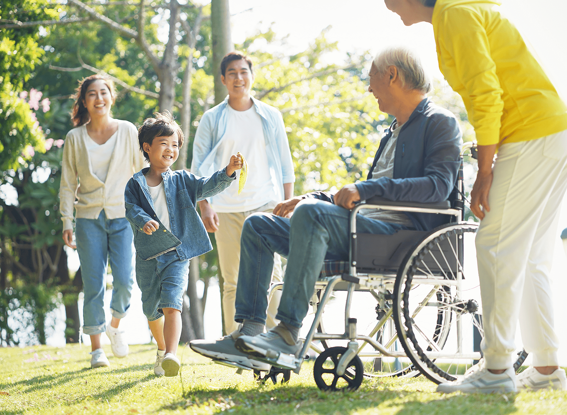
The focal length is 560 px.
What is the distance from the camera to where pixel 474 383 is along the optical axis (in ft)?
7.67

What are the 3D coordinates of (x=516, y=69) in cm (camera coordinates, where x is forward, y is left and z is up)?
(238, -100, 59)

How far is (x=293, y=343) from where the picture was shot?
7.55ft

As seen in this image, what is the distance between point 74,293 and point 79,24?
224 inches

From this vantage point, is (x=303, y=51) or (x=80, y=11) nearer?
(x=80, y=11)

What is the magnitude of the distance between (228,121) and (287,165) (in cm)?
58

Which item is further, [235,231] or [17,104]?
[17,104]

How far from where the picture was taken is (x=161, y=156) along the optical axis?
3.50 meters

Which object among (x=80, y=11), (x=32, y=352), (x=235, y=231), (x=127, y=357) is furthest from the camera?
(x=80, y=11)

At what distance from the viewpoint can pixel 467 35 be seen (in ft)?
7.59

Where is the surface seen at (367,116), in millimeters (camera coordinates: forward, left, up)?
(11180, -1695, 1838)

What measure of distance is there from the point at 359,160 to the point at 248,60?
7629 mm

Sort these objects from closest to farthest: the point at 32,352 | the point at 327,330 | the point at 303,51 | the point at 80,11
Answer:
the point at 327,330
the point at 32,352
the point at 80,11
the point at 303,51

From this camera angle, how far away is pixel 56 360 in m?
5.35

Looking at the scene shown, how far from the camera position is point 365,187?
243 cm

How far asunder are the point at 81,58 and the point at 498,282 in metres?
11.2

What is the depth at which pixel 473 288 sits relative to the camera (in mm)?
2916

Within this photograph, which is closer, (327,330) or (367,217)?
(367,217)

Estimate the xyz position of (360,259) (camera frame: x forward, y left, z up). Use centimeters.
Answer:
(248, -34, -23)

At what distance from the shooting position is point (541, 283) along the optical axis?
2545 mm

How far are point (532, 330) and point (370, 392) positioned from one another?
0.81m

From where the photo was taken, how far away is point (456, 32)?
234cm

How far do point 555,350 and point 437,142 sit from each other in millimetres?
1077
